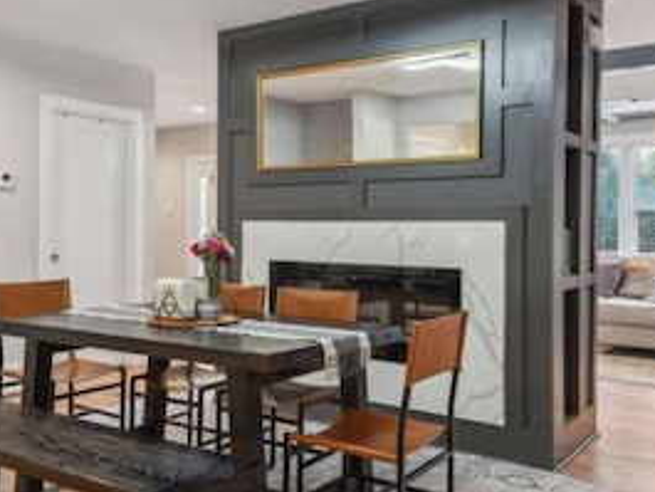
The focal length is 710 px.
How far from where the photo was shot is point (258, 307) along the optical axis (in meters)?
3.69

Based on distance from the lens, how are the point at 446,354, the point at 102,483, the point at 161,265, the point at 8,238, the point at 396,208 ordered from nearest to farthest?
the point at 102,483 < the point at 446,354 < the point at 396,208 < the point at 8,238 < the point at 161,265

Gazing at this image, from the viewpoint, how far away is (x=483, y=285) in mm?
3704

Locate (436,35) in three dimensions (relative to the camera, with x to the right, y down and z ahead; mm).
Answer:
(582, -1138, 3896)

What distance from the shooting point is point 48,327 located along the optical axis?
8.91 ft

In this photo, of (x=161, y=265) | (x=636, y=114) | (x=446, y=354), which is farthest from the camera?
(x=161, y=265)

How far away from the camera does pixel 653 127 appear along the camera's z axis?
8.21m

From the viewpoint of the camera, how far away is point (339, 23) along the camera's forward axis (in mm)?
4235

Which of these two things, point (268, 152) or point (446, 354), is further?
point (268, 152)

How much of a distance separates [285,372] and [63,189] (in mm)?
3686

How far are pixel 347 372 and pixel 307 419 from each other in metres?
1.87

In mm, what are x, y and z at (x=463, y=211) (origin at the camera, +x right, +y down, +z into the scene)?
(706, -181, 3773)

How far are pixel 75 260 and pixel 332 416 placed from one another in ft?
8.31

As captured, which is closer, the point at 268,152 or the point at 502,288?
the point at 502,288

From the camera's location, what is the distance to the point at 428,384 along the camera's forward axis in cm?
391

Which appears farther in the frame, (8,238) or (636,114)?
(636,114)

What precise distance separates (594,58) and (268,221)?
2124 millimetres

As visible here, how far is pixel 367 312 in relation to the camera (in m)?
4.14

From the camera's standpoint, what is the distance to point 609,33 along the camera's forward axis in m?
4.79

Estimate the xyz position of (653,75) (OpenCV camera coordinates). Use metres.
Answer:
(3.07, -1.61, 6.90)

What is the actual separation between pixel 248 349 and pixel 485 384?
5.95ft

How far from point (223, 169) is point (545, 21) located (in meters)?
2.22

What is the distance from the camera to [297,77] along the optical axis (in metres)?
4.38
